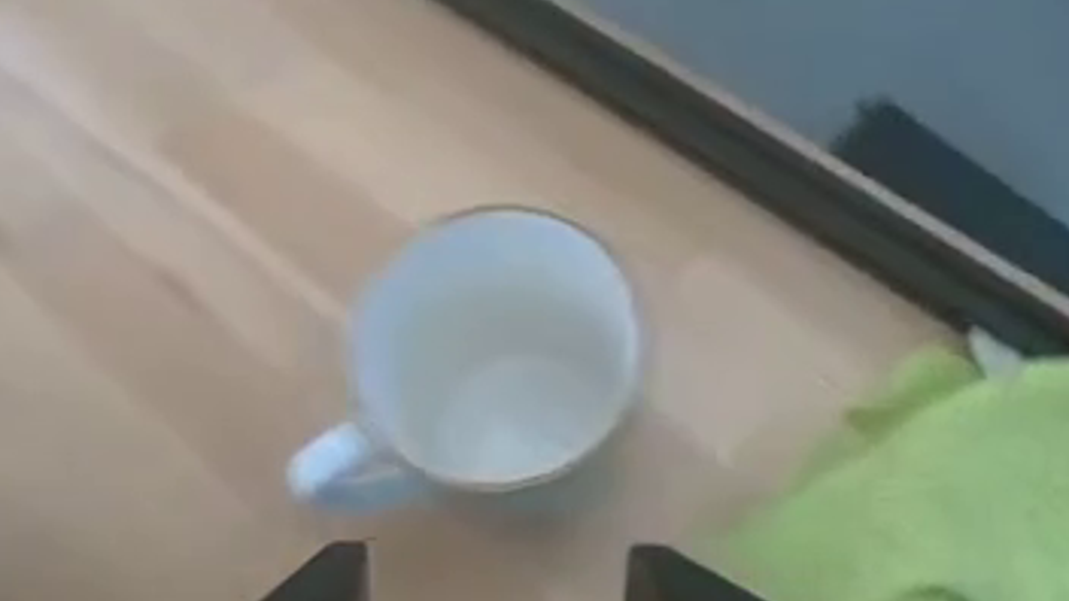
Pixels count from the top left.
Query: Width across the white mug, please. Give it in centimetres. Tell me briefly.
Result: Somewhere near 8.9 centimeters.
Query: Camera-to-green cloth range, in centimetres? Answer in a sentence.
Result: It's 33.0 centimeters away.
